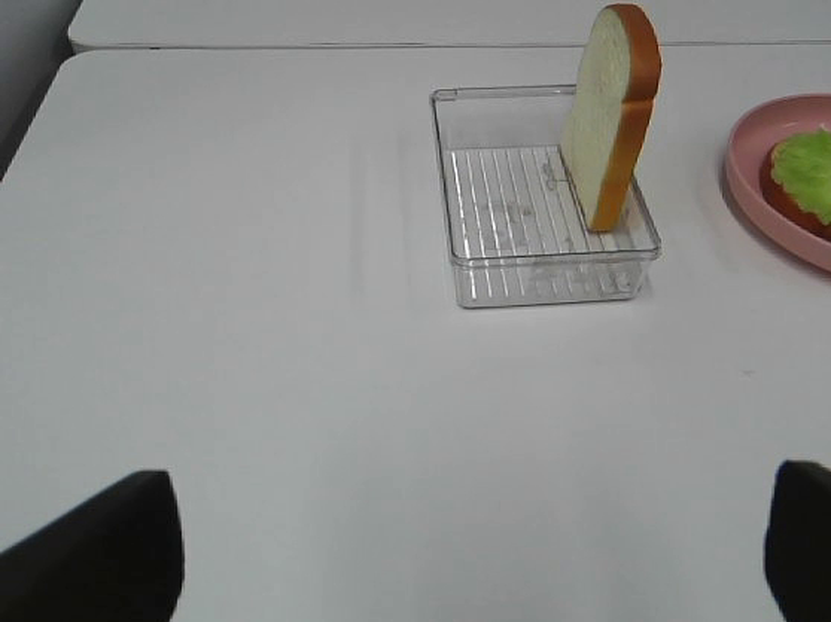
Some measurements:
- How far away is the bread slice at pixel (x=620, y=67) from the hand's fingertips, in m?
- 0.398 m from the fingertips.
